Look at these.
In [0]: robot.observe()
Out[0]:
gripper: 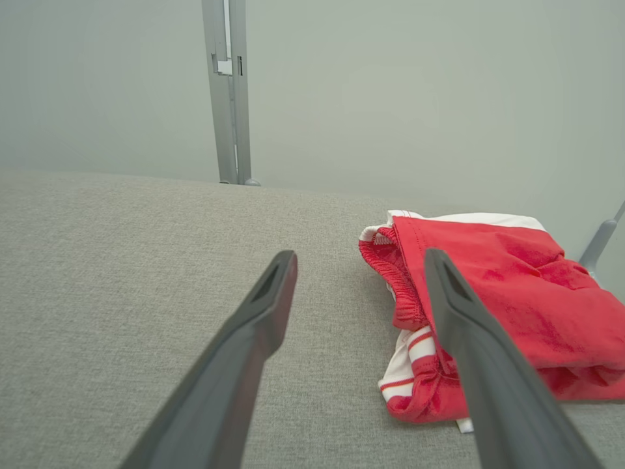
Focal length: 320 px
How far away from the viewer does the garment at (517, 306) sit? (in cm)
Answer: 18.1 centimetres
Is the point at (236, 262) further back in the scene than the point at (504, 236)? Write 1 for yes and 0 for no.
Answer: 1
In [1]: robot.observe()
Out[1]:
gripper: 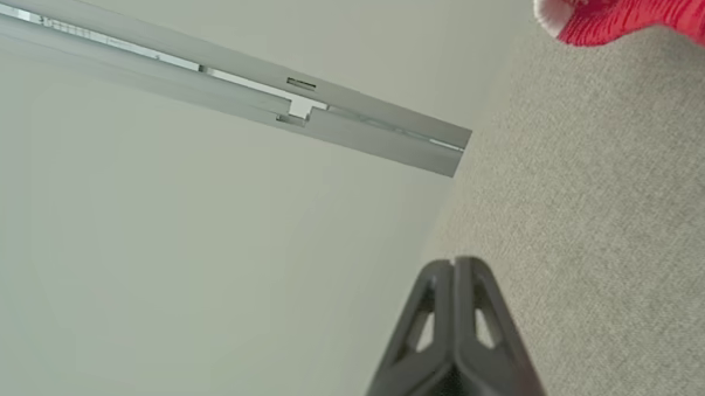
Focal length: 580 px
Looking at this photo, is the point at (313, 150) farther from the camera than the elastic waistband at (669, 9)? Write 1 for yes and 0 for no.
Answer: 1
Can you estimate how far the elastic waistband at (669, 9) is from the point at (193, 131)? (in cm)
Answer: 67.9 centimetres
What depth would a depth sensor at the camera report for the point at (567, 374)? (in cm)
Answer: 22.0 centimetres
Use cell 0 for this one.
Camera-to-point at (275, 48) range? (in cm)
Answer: 63.8 centimetres
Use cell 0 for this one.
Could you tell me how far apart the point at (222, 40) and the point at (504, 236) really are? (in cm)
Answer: 63.5 centimetres
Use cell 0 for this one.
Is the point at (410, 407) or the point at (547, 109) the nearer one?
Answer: The point at (410, 407)
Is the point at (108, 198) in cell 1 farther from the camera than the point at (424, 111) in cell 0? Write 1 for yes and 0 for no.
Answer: 1
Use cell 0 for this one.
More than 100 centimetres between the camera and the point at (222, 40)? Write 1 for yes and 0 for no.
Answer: 0
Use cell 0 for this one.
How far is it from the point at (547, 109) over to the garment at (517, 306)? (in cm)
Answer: 67.6 centimetres
